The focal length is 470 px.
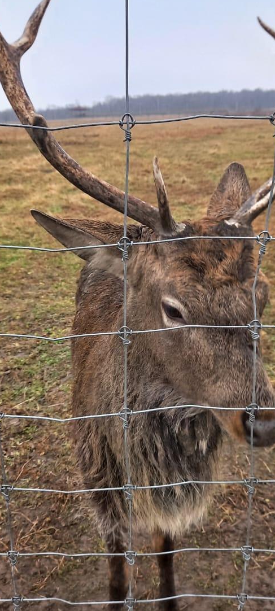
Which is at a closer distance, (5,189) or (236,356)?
(236,356)

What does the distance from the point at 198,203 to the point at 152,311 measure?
9.42 meters

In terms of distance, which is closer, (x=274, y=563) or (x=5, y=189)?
(x=274, y=563)

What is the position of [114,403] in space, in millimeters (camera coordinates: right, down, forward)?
(-105, 443, 2147)

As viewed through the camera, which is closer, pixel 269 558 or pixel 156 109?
pixel 269 558

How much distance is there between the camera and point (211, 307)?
1628mm

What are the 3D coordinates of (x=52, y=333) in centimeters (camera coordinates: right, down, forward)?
(-92, 30, 517)

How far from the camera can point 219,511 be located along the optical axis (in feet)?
10.1

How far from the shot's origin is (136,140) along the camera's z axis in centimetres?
2600

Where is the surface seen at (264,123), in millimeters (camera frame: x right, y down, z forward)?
(8273, -11864, 30721)

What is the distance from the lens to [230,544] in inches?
113

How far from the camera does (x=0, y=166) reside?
52.6 ft

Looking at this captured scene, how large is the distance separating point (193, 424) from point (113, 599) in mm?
1154

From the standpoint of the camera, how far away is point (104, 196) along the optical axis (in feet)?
5.80

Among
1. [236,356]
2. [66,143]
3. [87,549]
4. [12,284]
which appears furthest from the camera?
[66,143]

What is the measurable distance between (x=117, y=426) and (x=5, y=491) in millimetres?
575

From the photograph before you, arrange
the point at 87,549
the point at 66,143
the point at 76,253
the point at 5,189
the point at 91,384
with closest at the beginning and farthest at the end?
the point at 76,253 → the point at 91,384 → the point at 87,549 → the point at 5,189 → the point at 66,143

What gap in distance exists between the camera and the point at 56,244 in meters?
8.36

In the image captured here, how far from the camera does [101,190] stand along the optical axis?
5.78 feet

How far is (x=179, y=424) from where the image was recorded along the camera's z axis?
6.51 ft

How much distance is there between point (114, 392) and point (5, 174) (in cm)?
1370

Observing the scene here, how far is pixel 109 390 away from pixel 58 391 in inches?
86.0

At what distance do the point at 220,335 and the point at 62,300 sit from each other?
179 inches
